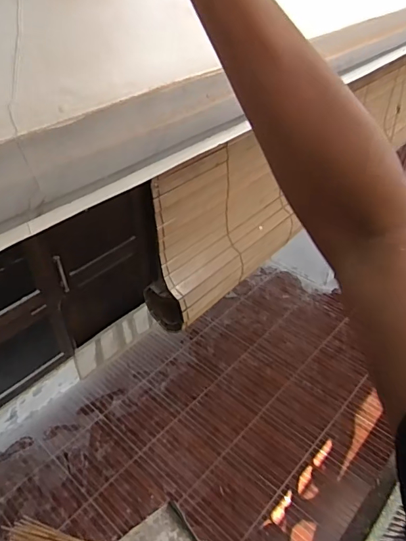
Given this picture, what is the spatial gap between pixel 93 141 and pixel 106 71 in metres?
0.070

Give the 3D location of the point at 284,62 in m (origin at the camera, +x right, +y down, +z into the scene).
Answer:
(0.050, -0.129, 0.273)

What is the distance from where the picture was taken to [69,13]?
14.97 inches

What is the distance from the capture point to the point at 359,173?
0.259 metres

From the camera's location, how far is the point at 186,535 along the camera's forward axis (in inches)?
26.02

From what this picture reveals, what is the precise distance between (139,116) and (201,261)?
1.393ft

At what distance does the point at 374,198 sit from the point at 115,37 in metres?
0.313

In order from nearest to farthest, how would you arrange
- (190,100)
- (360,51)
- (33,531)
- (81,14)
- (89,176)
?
(81,14)
(89,176)
(190,100)
(33,531)
(360,51)

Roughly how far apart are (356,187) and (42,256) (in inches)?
108.34

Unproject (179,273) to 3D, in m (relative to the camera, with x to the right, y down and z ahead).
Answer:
(-0.047, 0.007, 0.826)

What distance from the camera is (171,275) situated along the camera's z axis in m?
0.811

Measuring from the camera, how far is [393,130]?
1.523 m

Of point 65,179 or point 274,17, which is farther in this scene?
point 65,179

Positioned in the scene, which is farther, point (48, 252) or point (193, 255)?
point (48, 252)

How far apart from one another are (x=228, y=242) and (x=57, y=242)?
2163 mm

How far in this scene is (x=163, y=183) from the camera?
70.3 centimetres

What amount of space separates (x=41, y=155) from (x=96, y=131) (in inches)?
2.69

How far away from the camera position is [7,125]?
377mm

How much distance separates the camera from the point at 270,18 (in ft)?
0.892

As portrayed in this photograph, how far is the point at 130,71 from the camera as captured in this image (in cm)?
45.9

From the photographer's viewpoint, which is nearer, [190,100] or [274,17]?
[274,17]

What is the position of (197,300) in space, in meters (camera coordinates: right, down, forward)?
(-0.012, 0.060, 0.864)

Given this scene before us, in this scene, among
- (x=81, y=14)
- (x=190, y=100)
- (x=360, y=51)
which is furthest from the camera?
(x=360, y=51)
